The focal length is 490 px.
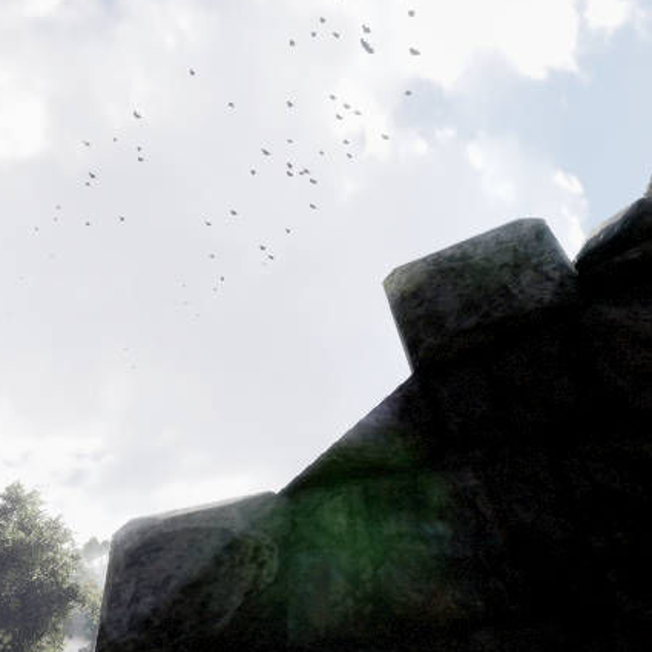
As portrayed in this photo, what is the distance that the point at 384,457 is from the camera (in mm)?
1627

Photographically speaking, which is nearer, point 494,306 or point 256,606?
point 256,606

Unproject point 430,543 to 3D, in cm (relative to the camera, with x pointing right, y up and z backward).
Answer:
(32, -66, -143)

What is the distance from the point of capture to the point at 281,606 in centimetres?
148

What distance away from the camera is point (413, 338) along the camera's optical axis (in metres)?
1.82

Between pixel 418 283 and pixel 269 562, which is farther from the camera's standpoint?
pixel 418 283

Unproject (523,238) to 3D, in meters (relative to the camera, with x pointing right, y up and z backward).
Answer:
(0.77, 0.33, -1.83)

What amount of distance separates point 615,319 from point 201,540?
1578 mm

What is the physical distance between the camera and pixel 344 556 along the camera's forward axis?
150cm

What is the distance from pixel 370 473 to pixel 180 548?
68cm

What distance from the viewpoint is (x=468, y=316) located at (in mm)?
1761

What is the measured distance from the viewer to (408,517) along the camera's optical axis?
150 centimetres

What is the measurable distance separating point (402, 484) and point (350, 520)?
0.66ft

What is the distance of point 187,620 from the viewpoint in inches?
60.3

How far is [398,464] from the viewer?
1.60 metres

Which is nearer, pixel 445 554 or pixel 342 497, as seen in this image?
pixel 445 554

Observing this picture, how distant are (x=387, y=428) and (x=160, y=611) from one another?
0.91 meters

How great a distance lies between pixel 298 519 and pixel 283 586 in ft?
0.66

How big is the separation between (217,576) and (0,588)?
2835 cm

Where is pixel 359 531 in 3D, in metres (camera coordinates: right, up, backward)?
(0.11, -0.65, -1.53)

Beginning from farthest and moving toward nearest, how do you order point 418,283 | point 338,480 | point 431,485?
point 418,283 > point 338,480 > point 431,485

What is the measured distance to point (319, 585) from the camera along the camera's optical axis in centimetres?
148

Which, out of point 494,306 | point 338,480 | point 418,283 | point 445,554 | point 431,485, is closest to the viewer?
point 445,554
